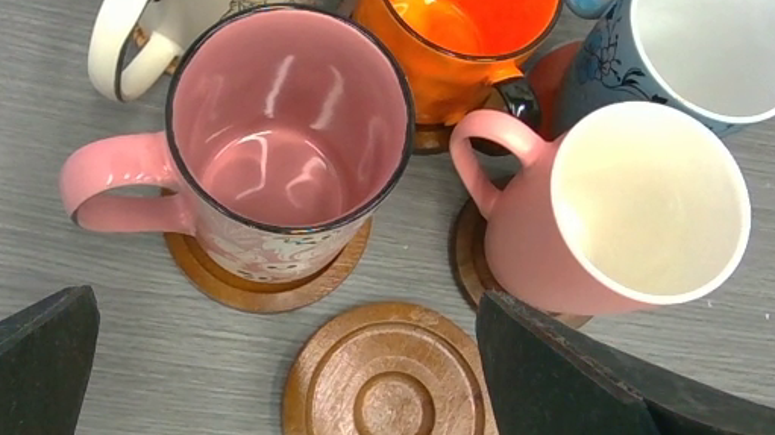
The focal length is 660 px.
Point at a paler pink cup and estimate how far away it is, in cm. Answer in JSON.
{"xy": [625, 228], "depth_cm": 29.8}
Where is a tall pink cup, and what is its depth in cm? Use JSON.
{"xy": [288, 144], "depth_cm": 33.2}
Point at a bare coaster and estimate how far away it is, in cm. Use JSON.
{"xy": [393, 413], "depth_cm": 32.4}
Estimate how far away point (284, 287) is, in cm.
32.8
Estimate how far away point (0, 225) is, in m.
0.332
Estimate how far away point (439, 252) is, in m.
0.352
